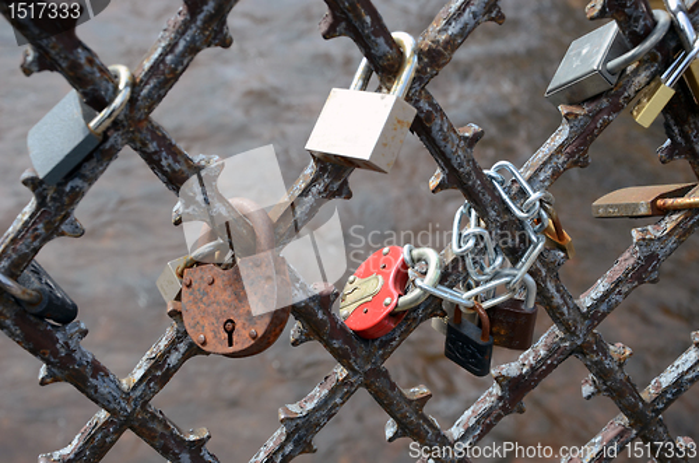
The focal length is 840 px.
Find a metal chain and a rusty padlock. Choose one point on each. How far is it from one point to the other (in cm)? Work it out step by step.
Metal chain: at (489, 251), depth ≈ 58.7 cm
Rusty padlock: at (239, 297), depth ≈ 50.8 cm
Offset in the image plane ≈ 16.7 cm
Depth offset = 58.7 - 50.8 = 7.9 cm
Straight-line distance = sqrt(offset in the image plane^2 + depth offset^2) = sqrt(16.7^2 + 7.9^2) = 18.5 cm
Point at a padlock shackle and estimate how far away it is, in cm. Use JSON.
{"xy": [115, 104], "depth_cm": 45.6}
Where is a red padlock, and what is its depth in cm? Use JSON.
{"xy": [375, 294], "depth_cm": 60.8}
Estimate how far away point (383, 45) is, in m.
0.502
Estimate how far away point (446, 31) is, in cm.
52.7
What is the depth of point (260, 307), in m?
0.496
